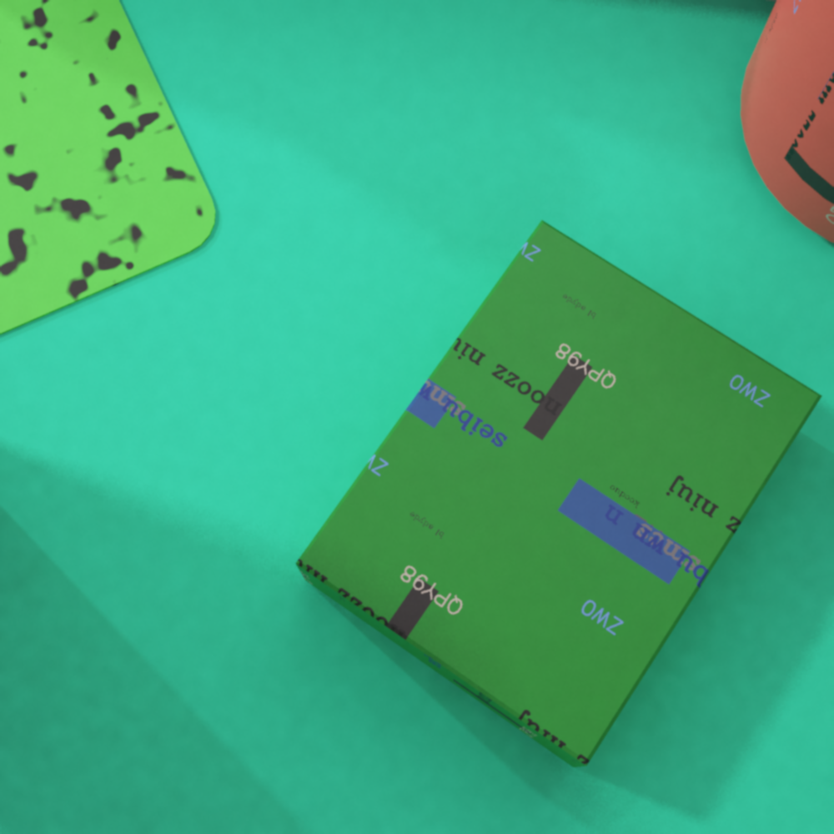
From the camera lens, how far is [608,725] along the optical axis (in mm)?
270

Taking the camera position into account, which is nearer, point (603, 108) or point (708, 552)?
point (708, 552)

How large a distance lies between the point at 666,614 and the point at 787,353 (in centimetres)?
7.8

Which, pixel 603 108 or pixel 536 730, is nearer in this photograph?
pixel 536 730

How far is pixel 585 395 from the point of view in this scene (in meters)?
0.288

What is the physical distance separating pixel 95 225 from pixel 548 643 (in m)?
0.147

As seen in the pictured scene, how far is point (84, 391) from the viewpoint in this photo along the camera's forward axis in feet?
1.034

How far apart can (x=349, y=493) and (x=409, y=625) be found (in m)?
0.030

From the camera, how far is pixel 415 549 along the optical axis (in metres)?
0.279

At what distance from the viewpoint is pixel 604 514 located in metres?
0.281

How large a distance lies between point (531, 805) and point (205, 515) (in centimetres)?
9.6

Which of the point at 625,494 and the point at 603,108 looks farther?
the point at 603,108

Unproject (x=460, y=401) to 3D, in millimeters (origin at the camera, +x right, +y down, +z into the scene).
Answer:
(9, -3, 287)

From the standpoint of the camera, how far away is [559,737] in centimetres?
26.9

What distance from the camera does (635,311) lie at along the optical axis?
0.960 ft

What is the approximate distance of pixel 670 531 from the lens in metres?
0.280

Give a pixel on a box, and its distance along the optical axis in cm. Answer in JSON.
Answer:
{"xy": [558, 492], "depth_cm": 28.2}

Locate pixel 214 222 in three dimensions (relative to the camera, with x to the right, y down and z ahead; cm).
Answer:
(-4.8, -4.7, 32.6)
